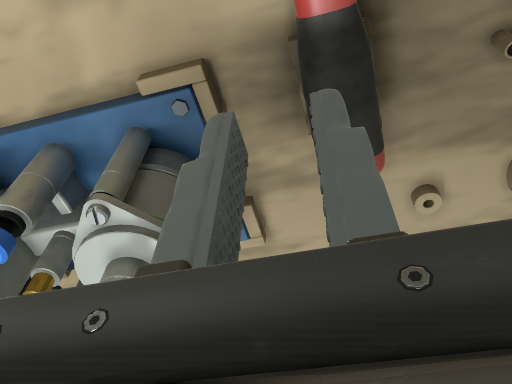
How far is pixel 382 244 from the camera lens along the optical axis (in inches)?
2.53

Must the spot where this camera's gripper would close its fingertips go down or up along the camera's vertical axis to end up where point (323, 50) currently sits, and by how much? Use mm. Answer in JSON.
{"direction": "up", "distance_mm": 32}

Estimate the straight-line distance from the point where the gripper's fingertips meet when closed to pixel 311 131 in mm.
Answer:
46

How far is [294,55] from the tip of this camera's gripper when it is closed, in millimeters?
56

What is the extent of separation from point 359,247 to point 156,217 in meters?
0.125

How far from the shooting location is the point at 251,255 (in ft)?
0.928

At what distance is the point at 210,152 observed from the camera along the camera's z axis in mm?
127

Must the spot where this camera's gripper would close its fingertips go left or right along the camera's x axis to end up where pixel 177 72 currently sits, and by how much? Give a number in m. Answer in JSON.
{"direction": "left", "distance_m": 0.045}

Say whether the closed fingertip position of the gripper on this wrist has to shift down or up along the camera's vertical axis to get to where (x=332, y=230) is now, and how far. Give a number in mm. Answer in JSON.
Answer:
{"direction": "down", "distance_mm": 32}

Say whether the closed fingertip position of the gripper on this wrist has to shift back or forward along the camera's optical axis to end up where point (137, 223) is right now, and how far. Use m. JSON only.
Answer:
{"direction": "forward", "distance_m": 0.020}

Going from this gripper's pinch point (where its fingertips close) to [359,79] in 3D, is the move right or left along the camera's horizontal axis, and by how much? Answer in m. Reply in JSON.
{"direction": "right", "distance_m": 0.035}

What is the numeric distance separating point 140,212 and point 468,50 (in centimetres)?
16.6

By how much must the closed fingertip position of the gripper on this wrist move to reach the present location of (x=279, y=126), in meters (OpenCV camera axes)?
(0.005, -0.011, 0.071)

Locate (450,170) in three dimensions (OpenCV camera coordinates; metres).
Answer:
(0.110, -0.012, 0.234)

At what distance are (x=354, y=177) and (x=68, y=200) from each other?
0.173 meters

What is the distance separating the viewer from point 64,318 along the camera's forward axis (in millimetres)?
70

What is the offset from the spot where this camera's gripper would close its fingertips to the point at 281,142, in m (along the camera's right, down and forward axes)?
(0.006, -0.003, 0.077)

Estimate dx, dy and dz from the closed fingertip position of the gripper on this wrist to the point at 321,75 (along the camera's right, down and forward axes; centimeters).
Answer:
(1.9, -2.3, 1.9)

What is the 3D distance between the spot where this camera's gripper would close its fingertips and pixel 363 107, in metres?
0.047

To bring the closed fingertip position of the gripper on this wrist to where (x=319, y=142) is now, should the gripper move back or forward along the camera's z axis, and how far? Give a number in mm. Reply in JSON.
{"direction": "back", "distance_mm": 35}
